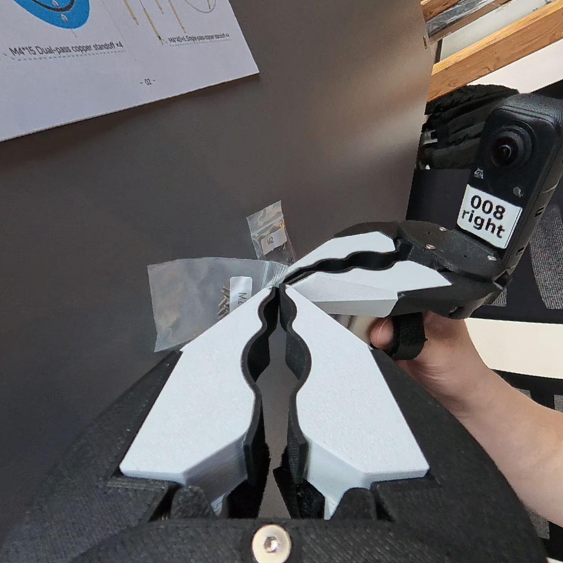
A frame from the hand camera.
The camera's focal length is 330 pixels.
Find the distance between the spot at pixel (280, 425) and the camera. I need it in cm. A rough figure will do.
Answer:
20 cm
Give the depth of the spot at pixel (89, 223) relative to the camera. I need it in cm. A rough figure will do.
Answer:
13 cm
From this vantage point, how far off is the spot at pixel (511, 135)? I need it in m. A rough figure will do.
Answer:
0.19 m
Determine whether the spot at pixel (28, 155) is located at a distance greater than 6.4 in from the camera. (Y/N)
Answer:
N
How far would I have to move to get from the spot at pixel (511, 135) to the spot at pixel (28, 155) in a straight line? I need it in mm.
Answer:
223 mm
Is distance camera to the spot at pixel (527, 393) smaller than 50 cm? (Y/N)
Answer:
N
